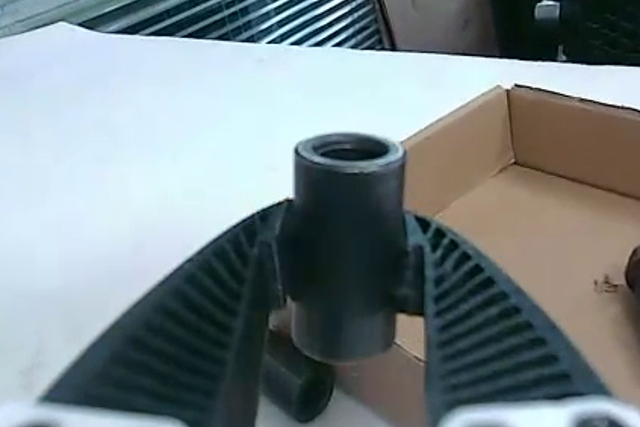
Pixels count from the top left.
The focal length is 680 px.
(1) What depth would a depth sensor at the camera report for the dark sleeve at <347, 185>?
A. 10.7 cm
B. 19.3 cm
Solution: A
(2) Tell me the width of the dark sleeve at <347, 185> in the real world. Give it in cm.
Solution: 2.1 cm
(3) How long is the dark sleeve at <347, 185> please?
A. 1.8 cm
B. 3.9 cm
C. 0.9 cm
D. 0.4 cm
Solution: B
